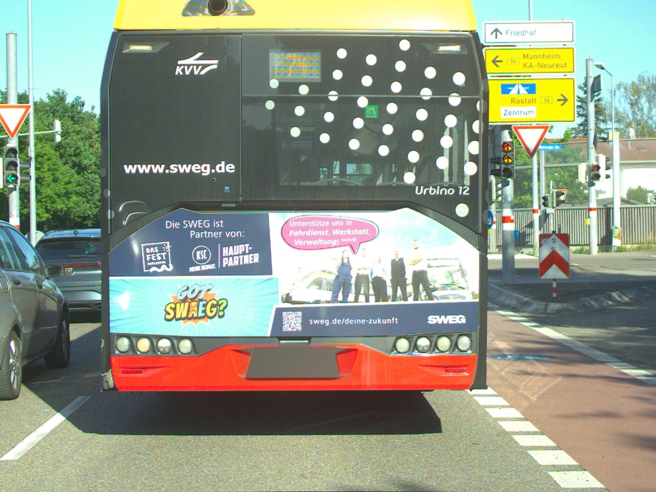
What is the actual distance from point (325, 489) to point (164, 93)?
9.19ft

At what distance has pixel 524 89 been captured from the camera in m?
30.6

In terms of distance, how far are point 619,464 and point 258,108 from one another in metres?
3.20

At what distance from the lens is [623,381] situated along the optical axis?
13380 millimetres

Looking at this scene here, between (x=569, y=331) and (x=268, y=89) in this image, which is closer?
(x=268, y=89)

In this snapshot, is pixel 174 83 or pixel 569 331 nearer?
pixel 174 83

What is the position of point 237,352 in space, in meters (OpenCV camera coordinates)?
(-0.59, 0.68, 9.10)

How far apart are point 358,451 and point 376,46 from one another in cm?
265

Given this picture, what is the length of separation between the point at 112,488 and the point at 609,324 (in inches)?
530

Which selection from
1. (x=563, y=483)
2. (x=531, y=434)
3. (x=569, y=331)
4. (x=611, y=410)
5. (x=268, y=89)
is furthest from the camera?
(x=569, y=331)

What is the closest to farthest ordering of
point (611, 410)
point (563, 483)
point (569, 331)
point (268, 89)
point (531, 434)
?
1. point (563, 483)
2. point (268, 89)
3. point (531, 434)
4. point (611, 410)
5. point (569, 331)

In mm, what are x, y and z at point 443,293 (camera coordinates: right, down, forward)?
(751, 307, 9097)

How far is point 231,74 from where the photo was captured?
9003 mm

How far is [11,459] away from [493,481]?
3.11 m

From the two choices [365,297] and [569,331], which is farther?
[569,331]

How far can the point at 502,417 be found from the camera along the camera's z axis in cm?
1099

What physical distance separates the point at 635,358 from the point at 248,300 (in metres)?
7.63

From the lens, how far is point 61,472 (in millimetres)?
8525

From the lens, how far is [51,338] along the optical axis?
13.1 m

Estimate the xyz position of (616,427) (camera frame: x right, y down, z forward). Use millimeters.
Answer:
(2145, 1335, 10433)

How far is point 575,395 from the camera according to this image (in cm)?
1230

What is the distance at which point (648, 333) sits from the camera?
746 inches

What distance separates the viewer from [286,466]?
8.77 meters
